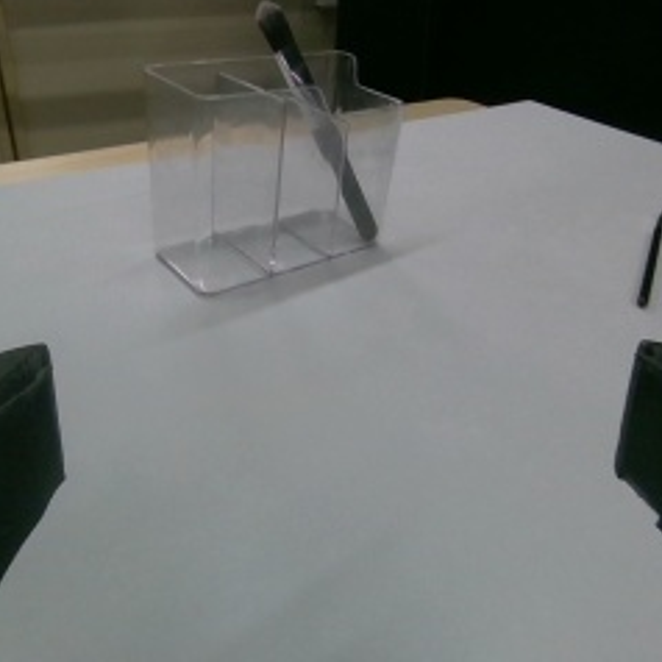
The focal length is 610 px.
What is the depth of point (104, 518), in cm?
19.8
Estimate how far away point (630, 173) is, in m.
0.508
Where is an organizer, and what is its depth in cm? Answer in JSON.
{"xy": [268, 151], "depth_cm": 28.4}
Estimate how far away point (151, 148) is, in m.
0.305
